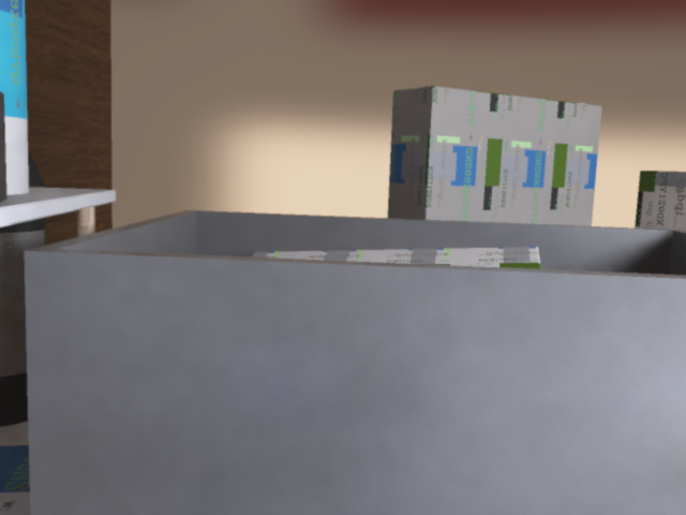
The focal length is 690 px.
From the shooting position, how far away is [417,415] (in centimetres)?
28.2

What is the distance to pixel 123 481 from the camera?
290 millimetres

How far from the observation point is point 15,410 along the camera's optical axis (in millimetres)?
534

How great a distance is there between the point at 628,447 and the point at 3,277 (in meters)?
0.444

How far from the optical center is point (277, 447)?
0.286m

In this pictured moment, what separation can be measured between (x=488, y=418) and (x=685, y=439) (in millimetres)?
80

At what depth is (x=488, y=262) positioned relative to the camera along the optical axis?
0.432 meters

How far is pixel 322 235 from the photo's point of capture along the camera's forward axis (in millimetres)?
525

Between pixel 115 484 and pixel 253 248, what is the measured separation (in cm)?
26.1

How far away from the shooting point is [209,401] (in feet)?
0.933

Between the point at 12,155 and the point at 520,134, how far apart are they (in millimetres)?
421

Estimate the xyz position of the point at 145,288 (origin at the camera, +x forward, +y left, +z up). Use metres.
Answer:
(0.279, 0.080, -0.012)

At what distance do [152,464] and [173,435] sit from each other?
16 millimetres

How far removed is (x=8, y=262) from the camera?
20.34 inches

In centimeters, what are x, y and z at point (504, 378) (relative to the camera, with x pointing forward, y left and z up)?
(27.9, -6.5, -4.9)

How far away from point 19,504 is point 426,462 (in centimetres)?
27.0

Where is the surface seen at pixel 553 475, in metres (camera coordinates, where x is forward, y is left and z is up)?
(0.284, -0.087, -0.090)

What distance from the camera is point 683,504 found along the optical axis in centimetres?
28.4
